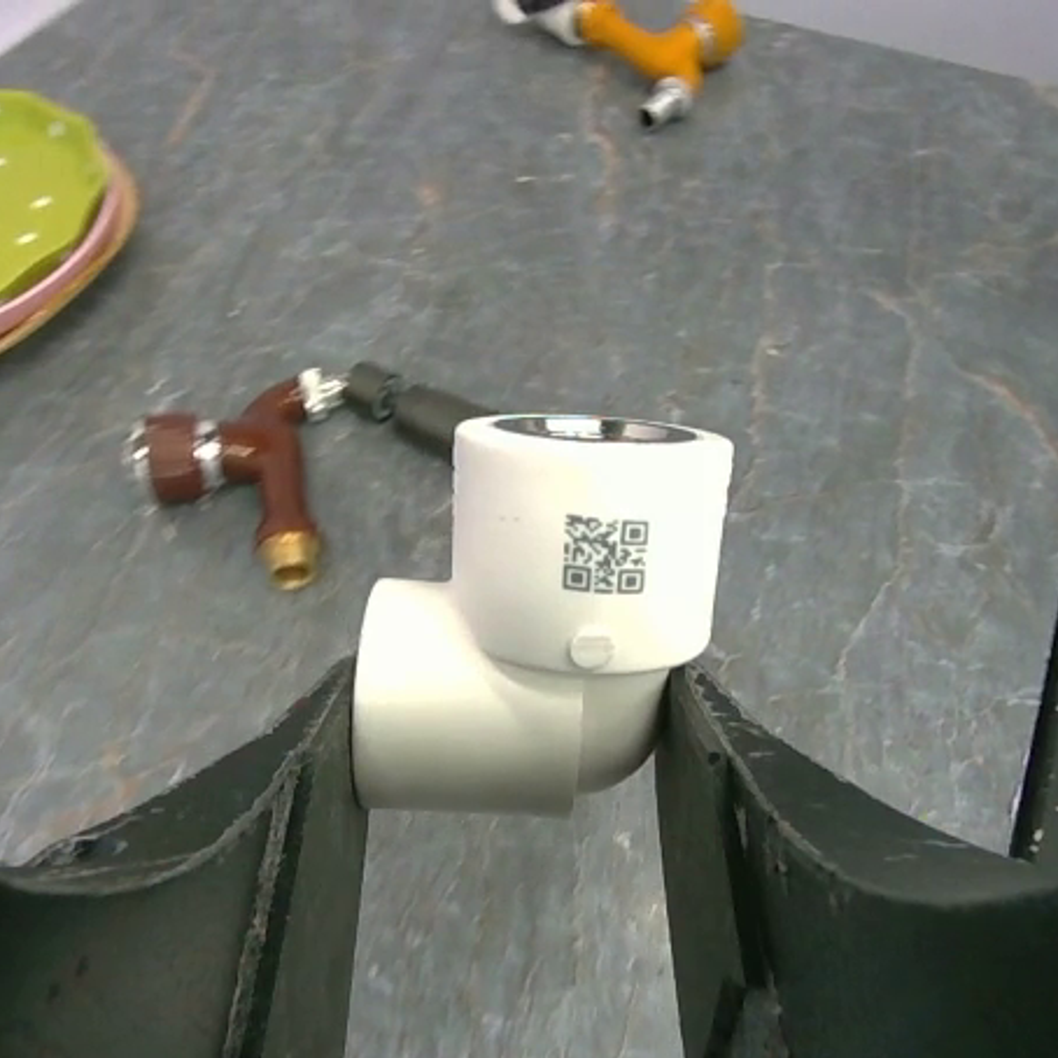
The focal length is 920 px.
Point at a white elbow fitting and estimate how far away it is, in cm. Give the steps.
Pixel: (509, 686)
Opposite edges: (369, 597), (707, 639)
Size in the image = √((707 − 369)² + (639 − 597)²) = 341 px
True size ≈ 4.8 cm
Distance from the camera = focal length × true size ÷ size in the image = 920 × 4.8 ÷ 341 = 13.0 cm
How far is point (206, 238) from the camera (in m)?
0.499
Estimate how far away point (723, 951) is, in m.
0.099
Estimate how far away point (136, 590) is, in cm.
37.8
